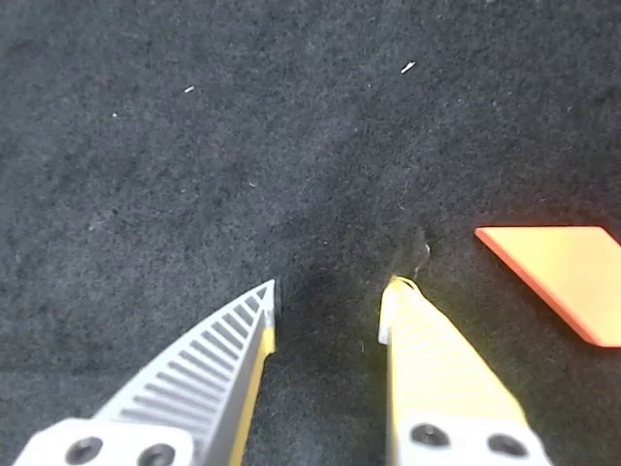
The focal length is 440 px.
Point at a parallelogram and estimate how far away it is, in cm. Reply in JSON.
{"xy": [568, 277], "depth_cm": 13.0}
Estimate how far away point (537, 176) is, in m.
0.13
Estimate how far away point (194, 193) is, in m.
0.14
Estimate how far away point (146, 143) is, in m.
0.14
